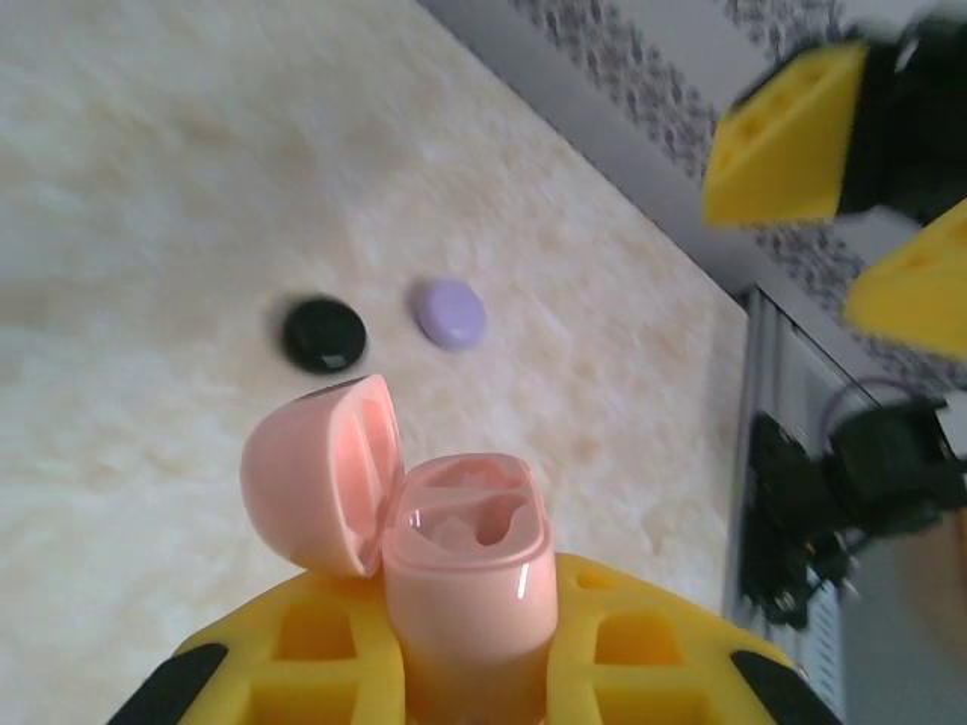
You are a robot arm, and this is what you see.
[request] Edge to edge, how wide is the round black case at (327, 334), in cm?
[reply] Something like 5 cm.
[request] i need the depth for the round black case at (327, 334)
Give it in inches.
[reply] I'd say 13 in.
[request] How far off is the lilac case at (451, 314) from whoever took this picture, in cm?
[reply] It's 39 cm away.
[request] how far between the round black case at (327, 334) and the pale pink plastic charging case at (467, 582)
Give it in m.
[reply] About 0.28 m apart.
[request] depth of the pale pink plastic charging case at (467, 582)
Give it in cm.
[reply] I'd say 6 cm.
